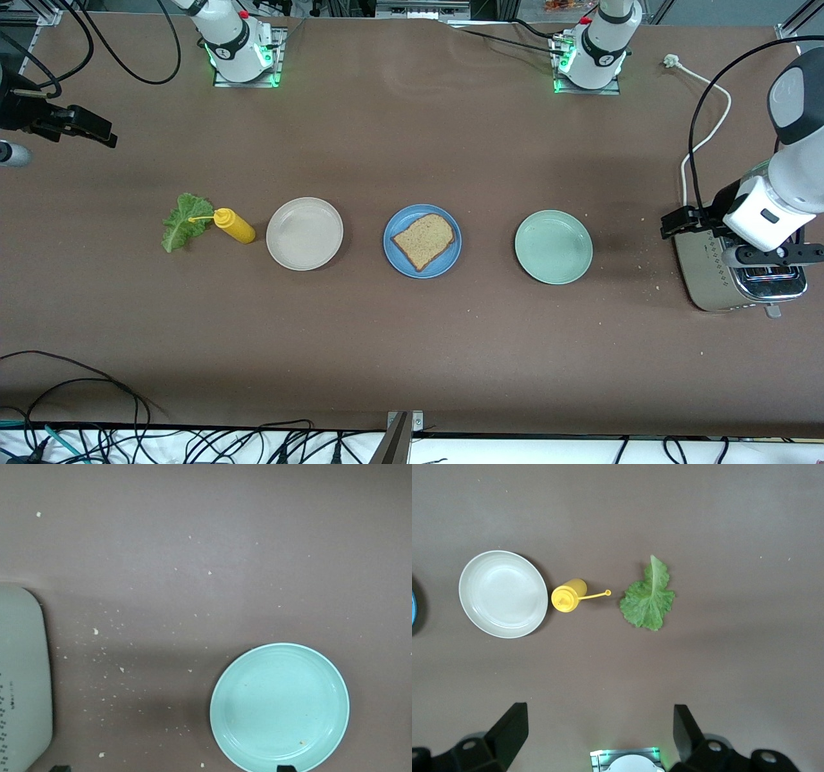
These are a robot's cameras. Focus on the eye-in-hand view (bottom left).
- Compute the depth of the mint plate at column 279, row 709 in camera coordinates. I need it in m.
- 0.503 meters, roughly.
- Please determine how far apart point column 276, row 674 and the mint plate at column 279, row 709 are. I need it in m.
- 0.053 meters or so.
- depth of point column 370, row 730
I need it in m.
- Looks like 0.516 meters.
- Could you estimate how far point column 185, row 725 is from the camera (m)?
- Its depth is about 0.503 meters.
